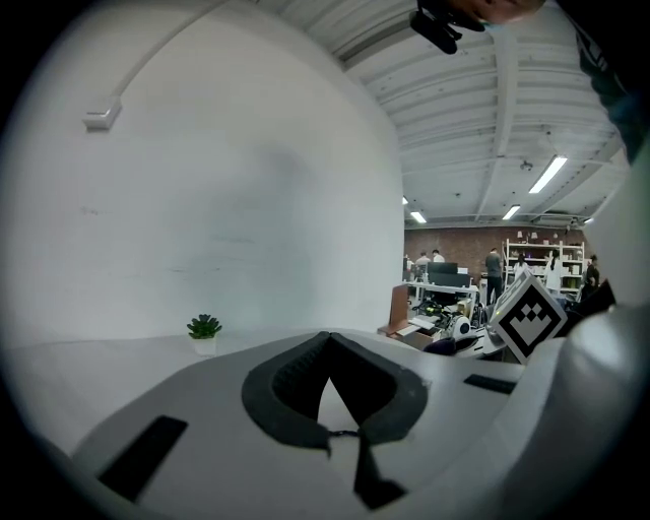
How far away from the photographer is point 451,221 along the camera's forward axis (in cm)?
389.3

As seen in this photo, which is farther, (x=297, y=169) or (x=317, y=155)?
(x=317, y=155)

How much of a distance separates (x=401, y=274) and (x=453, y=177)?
2.515 m

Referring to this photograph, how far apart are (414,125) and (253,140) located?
1.982 m

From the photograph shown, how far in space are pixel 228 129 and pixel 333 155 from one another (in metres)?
0.497

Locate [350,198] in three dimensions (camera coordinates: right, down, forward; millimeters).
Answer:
(130, -318, 791)

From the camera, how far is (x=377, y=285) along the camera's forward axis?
1038 millimetres

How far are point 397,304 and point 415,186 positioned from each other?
2.823 metres

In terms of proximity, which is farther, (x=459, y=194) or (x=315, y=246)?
(x=459, y=194)

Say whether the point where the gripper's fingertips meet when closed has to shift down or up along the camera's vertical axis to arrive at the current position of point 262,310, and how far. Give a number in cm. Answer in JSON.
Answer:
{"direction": "down", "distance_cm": 12.1}

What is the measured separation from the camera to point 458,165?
1.684 meters

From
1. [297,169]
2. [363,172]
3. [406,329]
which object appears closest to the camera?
[297,169]

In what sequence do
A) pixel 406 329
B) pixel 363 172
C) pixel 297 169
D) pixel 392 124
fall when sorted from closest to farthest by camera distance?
1. pixel 297 169
2. pixel 363 172
3. pixel 406 329
4. pixel 392 124

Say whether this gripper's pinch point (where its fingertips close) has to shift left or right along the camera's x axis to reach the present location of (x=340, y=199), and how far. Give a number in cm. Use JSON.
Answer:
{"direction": "right", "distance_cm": 6.1}

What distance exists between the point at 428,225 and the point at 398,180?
3.866 metres

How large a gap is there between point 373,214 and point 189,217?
954mm

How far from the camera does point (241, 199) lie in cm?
40.8

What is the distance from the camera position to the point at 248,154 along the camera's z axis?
1.332 feet

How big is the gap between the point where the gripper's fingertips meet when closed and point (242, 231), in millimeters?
423

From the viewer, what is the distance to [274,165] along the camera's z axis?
0.475 m

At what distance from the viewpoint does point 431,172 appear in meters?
2.262

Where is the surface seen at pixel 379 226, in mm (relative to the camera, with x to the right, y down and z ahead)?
(370, -213, 1035)

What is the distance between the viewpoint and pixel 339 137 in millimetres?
719

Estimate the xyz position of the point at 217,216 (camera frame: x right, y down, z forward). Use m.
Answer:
(-0.302, -0.112, 0.365)

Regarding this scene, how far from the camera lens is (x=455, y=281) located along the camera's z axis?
93.81 inches

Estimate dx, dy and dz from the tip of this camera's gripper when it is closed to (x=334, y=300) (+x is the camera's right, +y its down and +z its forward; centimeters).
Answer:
(3.0, 15.4, 60.9)

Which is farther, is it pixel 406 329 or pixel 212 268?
pixel 406 329
